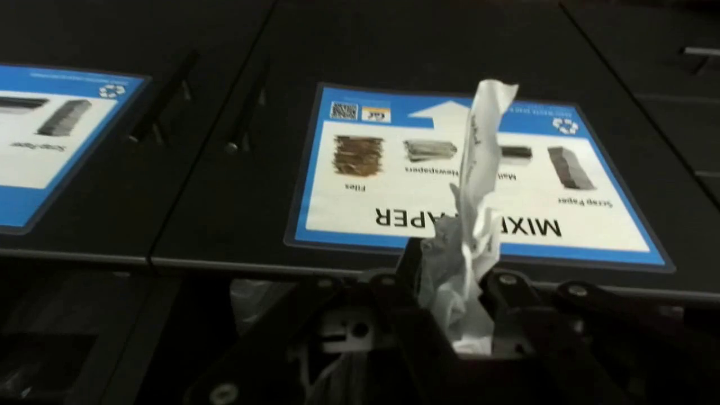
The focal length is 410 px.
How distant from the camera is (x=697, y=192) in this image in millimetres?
370

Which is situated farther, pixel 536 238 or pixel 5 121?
pixel 5 121

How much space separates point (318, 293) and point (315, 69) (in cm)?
41.5

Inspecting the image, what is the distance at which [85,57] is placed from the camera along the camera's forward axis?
0.47 metres

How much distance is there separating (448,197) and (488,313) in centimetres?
21.3

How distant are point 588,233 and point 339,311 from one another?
11.02 inches

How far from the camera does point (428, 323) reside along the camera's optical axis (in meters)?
0.10

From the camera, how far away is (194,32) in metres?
0.53

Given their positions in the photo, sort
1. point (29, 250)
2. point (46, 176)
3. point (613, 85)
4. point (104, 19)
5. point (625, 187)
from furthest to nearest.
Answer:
1. point (104, 19)
2. point (613, 85)
3. point (625, 187)
4. point (46, 176)
5. point (29, 250)

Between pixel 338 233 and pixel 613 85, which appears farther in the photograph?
pixel 613 85

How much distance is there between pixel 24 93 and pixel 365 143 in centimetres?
34.7

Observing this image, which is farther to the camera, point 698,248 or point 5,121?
point 5,121

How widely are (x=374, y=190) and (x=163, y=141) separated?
197 millimetres

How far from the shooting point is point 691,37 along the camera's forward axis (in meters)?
0.63

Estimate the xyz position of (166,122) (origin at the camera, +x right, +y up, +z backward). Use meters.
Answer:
(-0.186, 0.078, -0.394)

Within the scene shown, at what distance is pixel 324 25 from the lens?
57.5 cm

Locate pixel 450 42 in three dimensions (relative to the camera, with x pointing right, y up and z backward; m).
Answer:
(0.121, 0.222, -0.564)

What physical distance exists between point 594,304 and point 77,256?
314mm

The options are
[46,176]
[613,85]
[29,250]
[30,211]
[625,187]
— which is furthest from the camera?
[613,85]

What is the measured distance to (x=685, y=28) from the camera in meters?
0.66

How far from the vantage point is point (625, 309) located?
0.370ft

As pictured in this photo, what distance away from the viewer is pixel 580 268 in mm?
303

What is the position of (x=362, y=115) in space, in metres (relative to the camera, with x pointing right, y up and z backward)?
(0.001, 0.092, -0.424)
